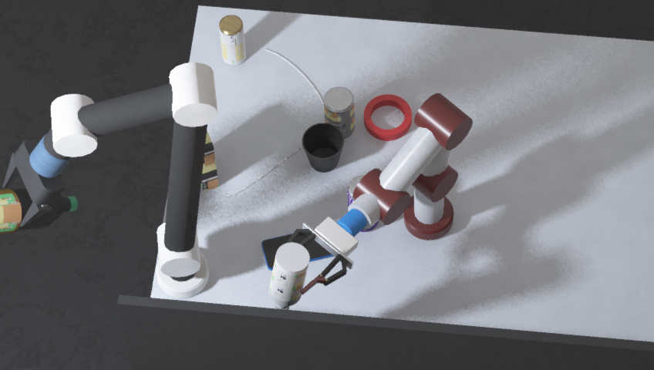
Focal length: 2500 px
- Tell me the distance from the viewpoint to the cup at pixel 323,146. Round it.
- 5.5 m
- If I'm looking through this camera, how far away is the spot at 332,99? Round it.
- 5.4 m
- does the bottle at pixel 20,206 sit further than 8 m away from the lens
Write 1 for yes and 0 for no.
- 0
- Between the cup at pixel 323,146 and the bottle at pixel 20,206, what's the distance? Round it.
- 0.8 m
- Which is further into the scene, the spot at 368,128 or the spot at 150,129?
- The spot at 150,129
